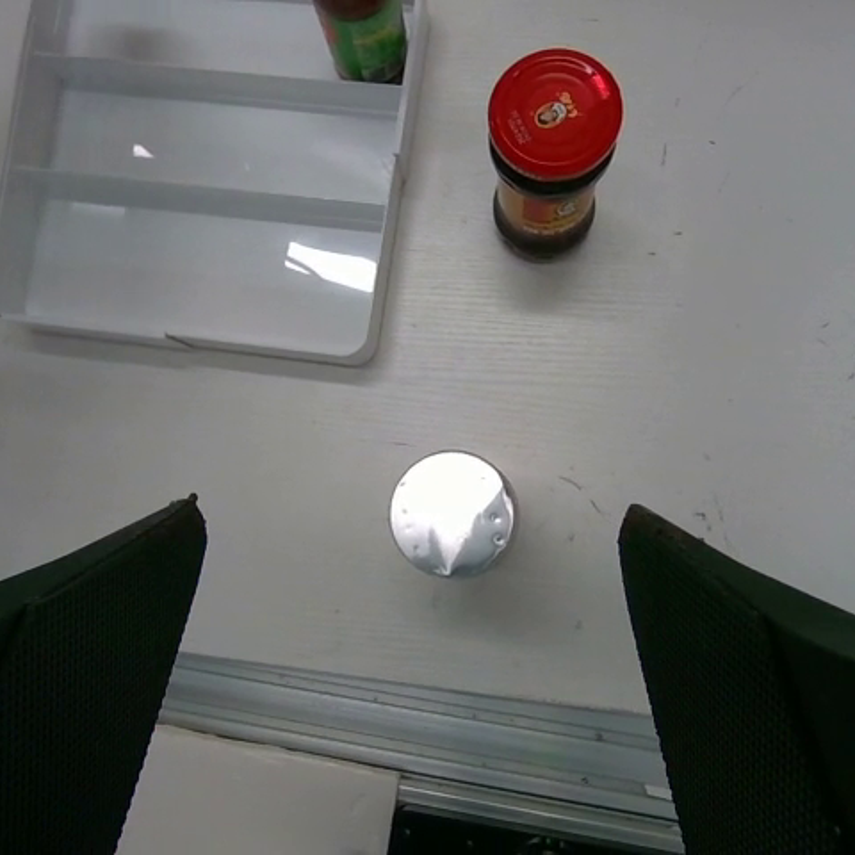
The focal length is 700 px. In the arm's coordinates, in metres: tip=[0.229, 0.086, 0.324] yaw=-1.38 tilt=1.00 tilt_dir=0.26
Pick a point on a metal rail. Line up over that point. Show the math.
Metal rail: pixel (581, 757)
Going straight down, the gripper lands at: (465, 514)
Gap right in the image ~ 0.063 m
Gap up in the image ~ -0.157 m
Image right, in the arm's axes = (cos(yaw), sin(yaw)) = (cos(-1.38), sin(-1.38)) = (0.190, -0.982)
Image up, in the arm's axes = (-sin(yaw), cos(yaw)) = (0.982, 0.190)
Move = gap right * image right + gap up * image up = 0.063 * (0.190, -0.982) + (-0.157) * (0.982, 0.190) = (-0.142, -0.092) m
Goal = tip + move = (0.229, 0.086) + (-0.142, -0.092) = (0.087, -0.006) m
Distance to move = sqrt((-0.142)**2 + (-0.092)**2) = 0.169 m
Lined up before the move (within 0.02 m)? 0.169 >= 0.02, so no
